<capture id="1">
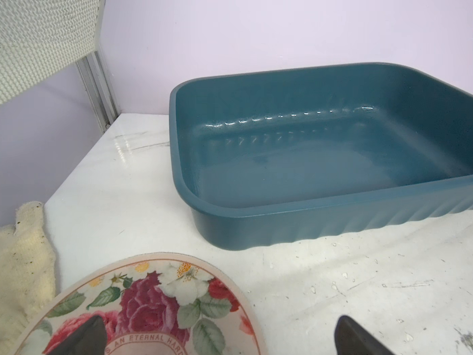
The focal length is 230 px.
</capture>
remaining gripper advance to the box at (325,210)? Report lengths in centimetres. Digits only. 9
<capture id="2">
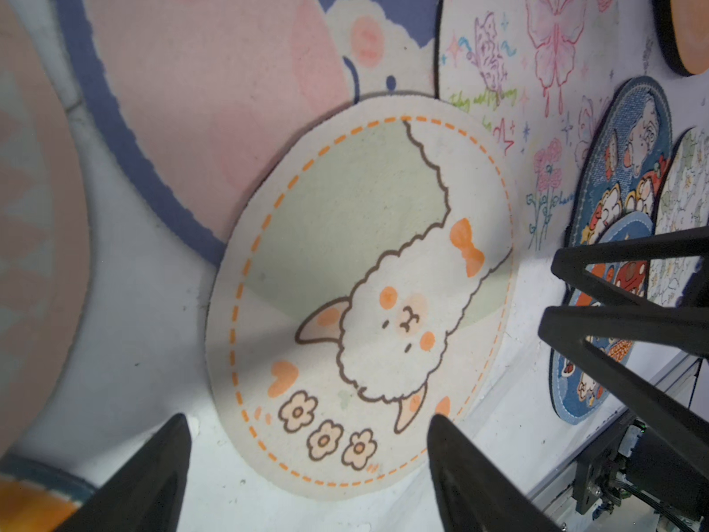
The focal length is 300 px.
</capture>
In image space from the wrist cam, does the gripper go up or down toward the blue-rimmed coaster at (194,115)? up
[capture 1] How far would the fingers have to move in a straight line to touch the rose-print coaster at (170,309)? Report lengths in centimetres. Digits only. 10
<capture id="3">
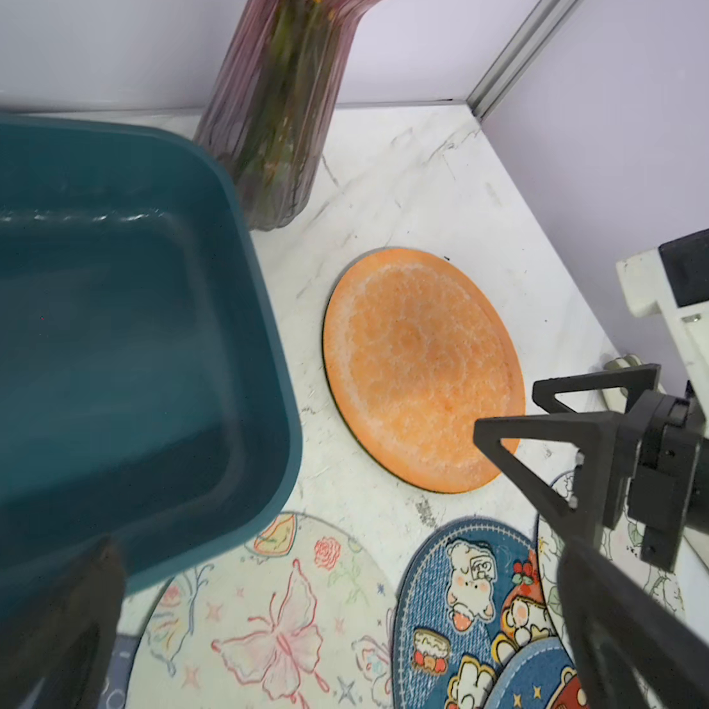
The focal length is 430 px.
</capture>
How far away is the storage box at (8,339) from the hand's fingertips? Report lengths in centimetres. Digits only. 27
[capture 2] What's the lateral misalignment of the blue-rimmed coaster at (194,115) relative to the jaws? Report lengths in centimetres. 4 to the left
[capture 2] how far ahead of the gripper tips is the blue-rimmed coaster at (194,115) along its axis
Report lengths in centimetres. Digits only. 4
